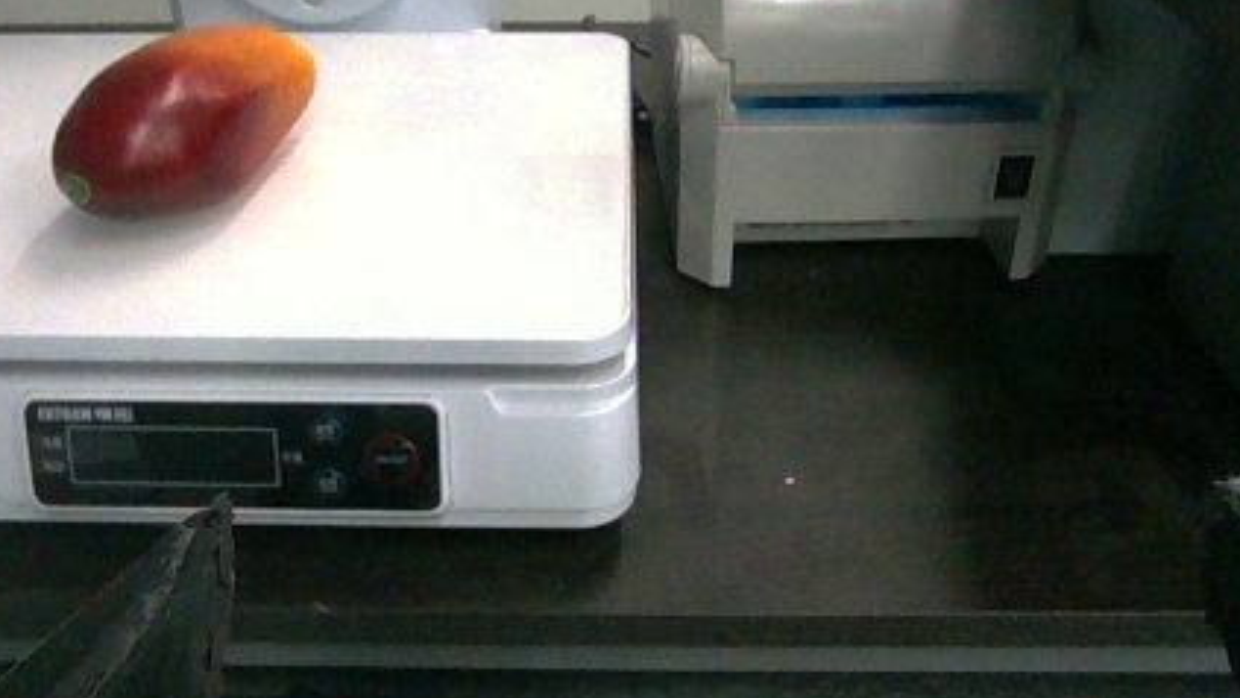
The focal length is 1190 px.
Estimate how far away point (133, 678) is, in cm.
8.0
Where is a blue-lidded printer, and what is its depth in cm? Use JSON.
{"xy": [860, 13], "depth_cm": 48.9}
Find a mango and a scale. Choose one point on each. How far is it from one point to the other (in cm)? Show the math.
Mango: at (177, 124), depth ~ 40.0 cm
Scale: at (39, 388), depth ~ 36.7 cm
Difference across the image ~ 9.2 cm
Depth difference = 40.0 - 36.7 = 3.3 cm
Distance = sqrt(difference across the image**2 + depth difference**2) = sqrt(9.2**2 + 3.3**2) = 9.8 cm
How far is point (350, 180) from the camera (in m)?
0.46
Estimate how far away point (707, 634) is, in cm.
38.5
